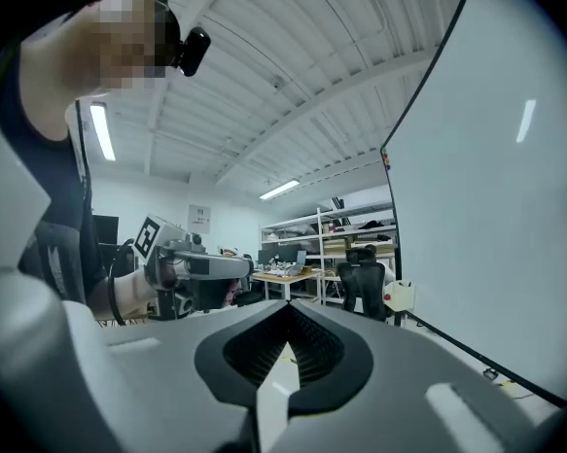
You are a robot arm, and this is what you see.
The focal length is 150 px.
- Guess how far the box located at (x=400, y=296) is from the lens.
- approx. 501 millimeters
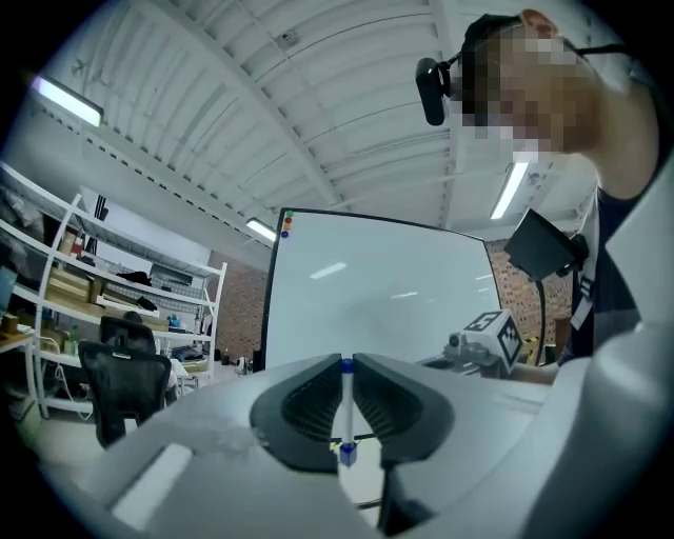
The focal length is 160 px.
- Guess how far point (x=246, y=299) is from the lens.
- approx. 3968 millimeters
